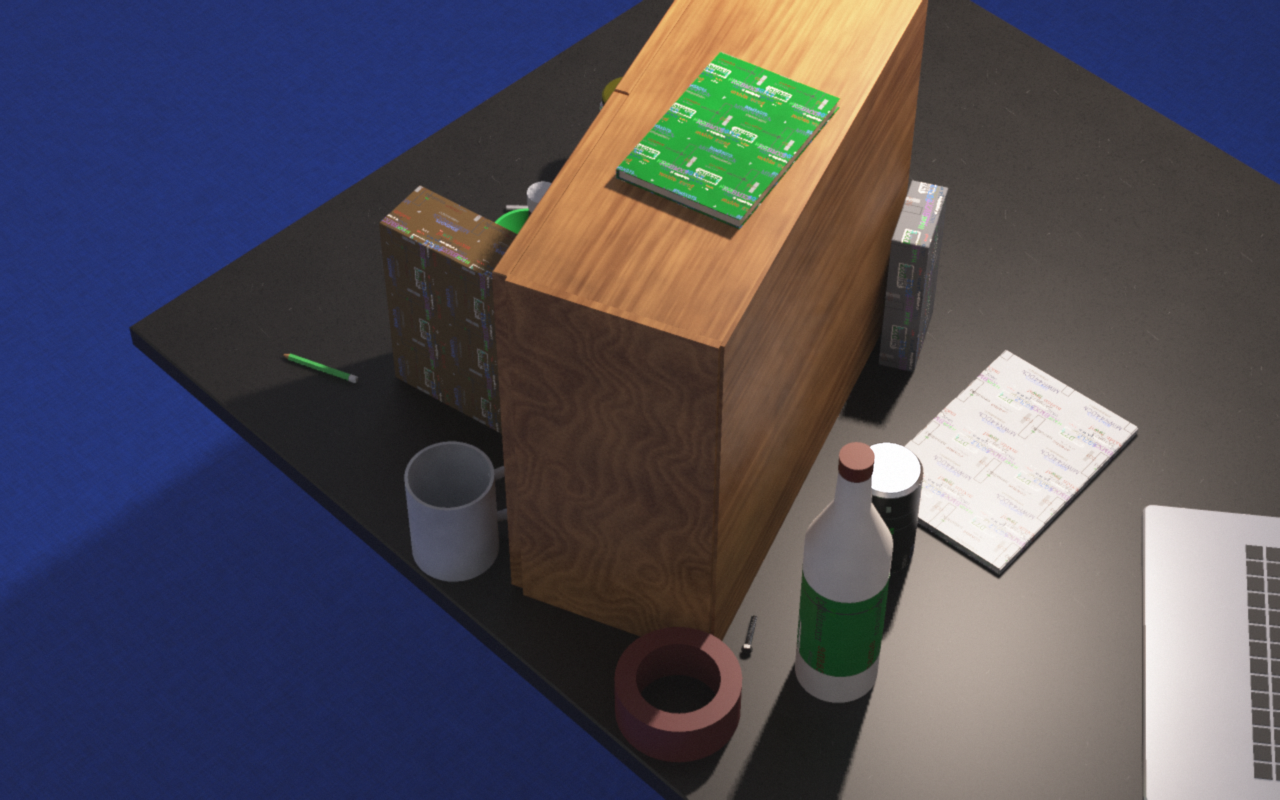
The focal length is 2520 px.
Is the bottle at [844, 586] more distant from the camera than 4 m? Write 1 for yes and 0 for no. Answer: 0
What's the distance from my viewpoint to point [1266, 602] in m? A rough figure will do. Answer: Around 2.3 m.
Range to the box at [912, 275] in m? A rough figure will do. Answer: Somewhere near 2.5 m.
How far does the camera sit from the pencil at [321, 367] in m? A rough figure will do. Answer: 2.5 m from the camera.
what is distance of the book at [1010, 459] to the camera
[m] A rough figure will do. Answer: Looks like 2.5 m.
